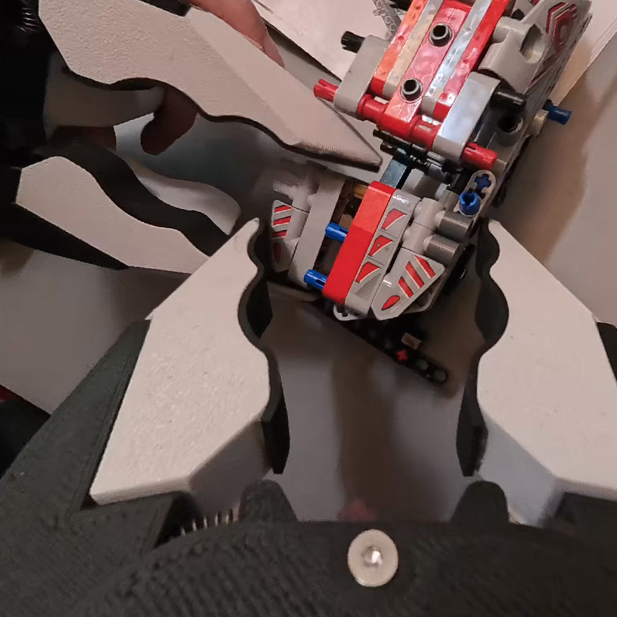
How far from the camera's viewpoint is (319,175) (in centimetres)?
13.4

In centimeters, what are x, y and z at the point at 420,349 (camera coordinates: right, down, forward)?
(4.9, 1.7, 18.3)

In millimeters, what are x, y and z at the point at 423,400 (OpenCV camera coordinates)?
(50, 38, 183)

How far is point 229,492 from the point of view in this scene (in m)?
0.07

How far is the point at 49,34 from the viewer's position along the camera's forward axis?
12.9 centimetres

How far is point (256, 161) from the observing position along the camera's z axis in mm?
232

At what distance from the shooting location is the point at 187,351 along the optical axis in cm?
8.8

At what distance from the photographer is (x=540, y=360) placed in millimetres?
76

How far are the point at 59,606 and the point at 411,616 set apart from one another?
40 mm

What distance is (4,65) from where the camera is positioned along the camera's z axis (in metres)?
0.13

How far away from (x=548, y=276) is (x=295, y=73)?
193mm

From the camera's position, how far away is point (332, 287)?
0.433ft

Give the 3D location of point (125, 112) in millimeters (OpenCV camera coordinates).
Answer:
(-69, -77, 172)

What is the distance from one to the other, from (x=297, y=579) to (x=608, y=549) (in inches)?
1.52

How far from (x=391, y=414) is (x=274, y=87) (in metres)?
0.14

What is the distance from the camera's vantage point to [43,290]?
0.923 ft
